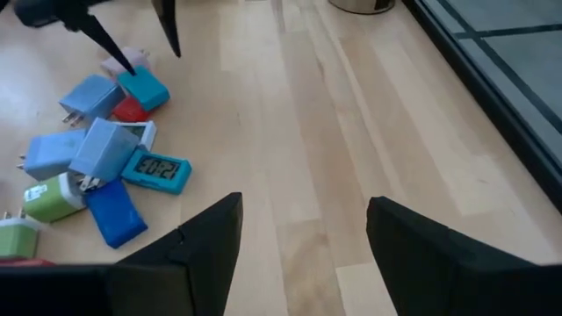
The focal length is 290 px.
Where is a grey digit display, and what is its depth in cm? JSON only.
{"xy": [156, 167], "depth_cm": 30.3}
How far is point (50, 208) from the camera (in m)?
0.263
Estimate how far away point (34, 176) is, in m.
0.292
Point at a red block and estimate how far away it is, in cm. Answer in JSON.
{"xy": [129, 112], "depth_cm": 33.9}
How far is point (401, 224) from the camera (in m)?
0.079
